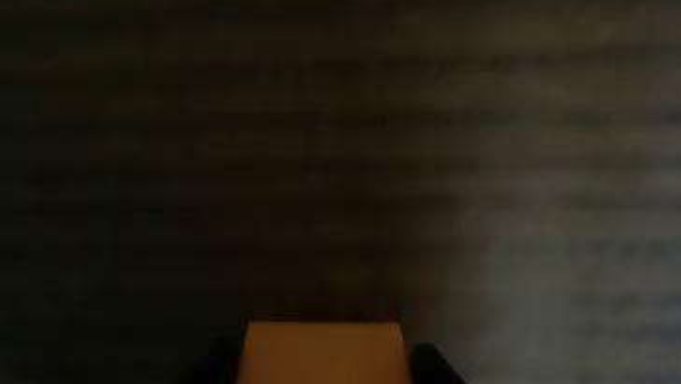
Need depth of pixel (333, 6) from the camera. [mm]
93 mm

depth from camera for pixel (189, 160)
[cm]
9.9 cm

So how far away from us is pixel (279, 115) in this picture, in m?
0.097 m

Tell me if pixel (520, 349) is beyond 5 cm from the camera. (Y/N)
Y

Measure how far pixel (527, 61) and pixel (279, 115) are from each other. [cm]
4.1 cm

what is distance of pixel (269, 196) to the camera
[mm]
100 mm

